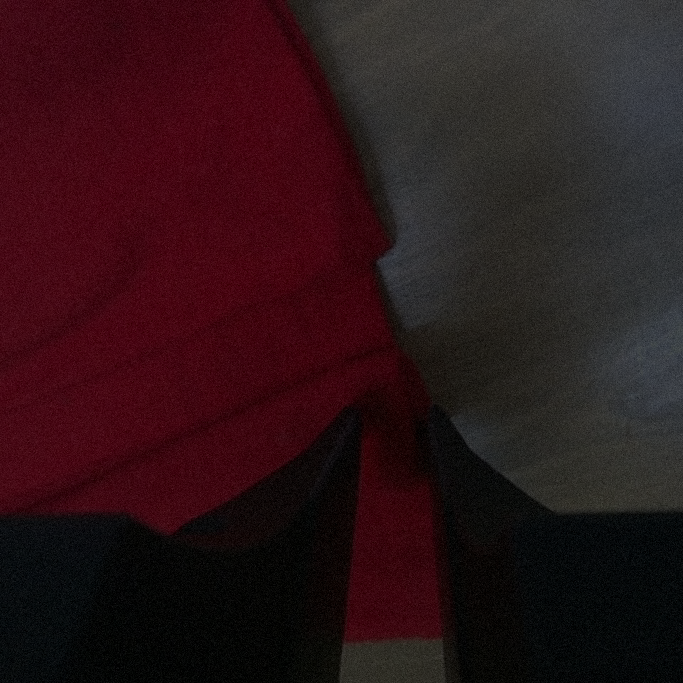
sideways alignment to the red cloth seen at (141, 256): 7.1 centimeters to the left
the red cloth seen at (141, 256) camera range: 15.8 centimeters
